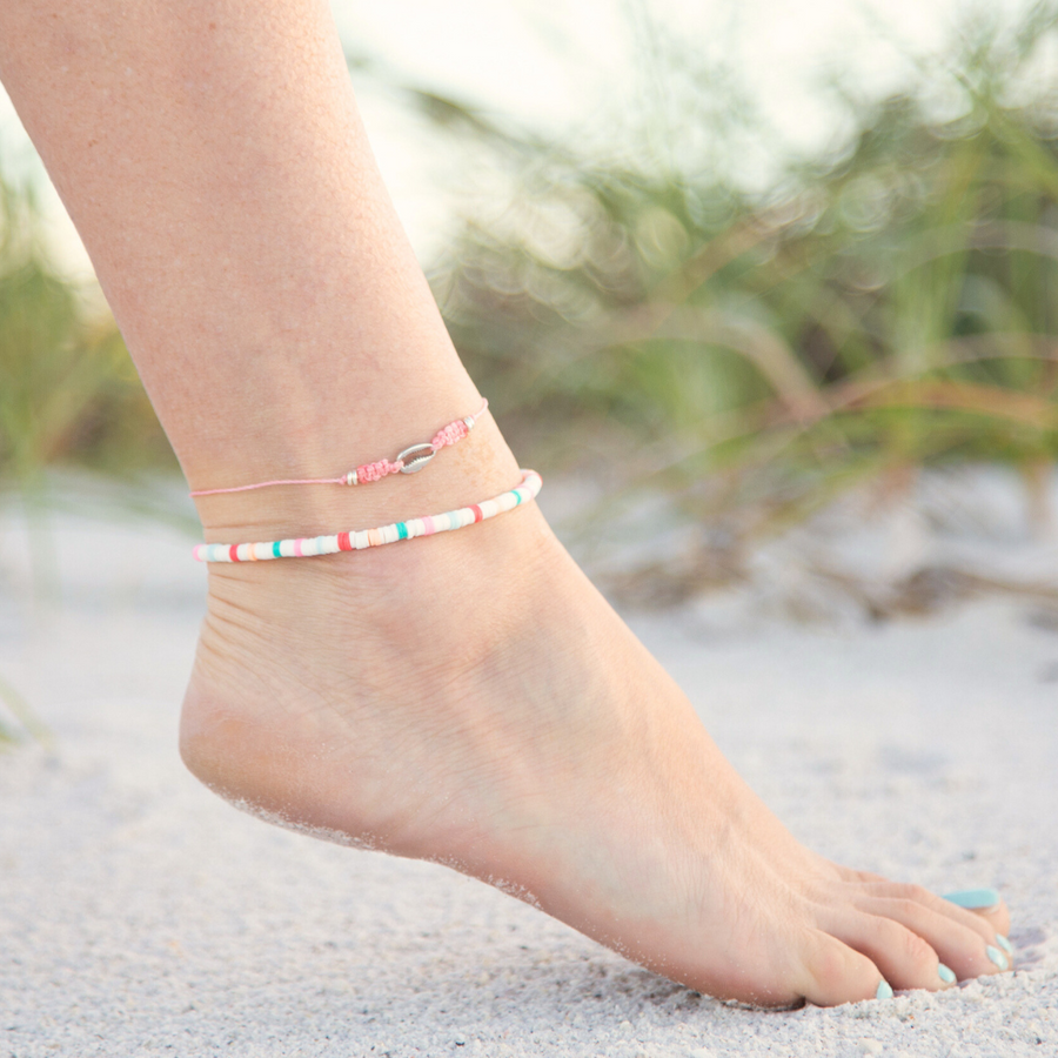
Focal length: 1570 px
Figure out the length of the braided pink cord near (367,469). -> roughly 3.1 inches
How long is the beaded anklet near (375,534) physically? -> roughly 3.5 inches
